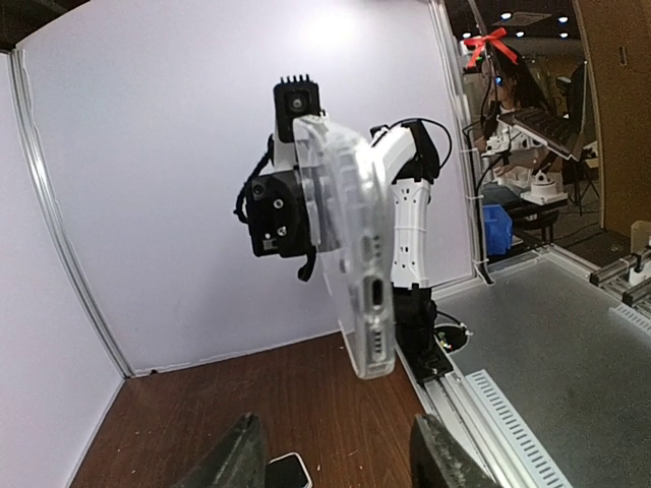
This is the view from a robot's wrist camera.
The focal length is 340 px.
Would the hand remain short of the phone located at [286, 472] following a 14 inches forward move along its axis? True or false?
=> False
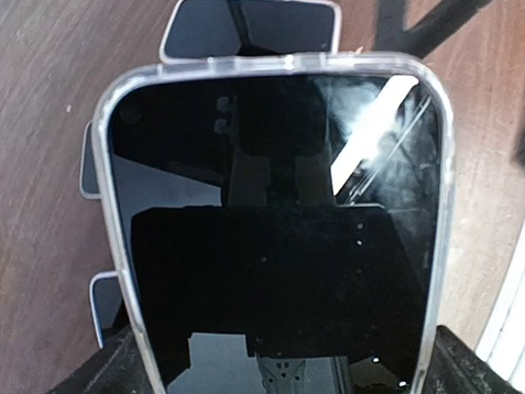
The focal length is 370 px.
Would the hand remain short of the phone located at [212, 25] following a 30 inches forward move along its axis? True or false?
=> False
